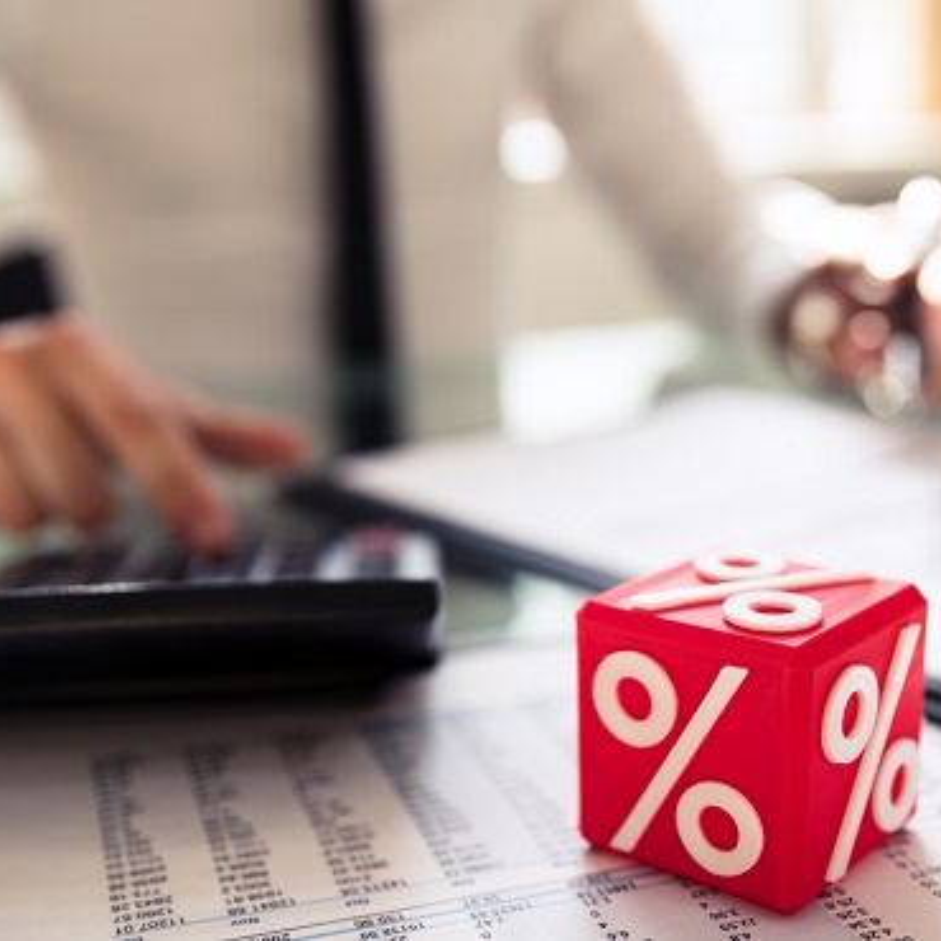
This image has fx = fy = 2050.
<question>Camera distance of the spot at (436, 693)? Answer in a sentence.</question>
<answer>The estimated depth of the spot at (436, 693) from the camera is 48.6 cm.</answer>
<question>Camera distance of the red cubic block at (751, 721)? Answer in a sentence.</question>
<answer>The estimated depth of the red cubic block at (751, 721) from the camera is 38.5 cm.</answer>
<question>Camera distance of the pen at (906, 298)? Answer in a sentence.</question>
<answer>The estimated depth of the pen at (906, 298) from the camera is 73.4 cm.</answer>
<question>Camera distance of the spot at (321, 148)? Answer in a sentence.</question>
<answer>The estimated depth of the spot at (321, 148) from the camera is 98.4 cm.</answer>
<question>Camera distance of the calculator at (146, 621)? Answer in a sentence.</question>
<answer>The estimated depth of the calculator at (146, 621) from the camera is 43.5 cm.</answer>
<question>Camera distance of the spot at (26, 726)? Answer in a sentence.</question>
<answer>The estimated depth of the spot at (26, 726) from the camera is 47.4 cm.</answer>
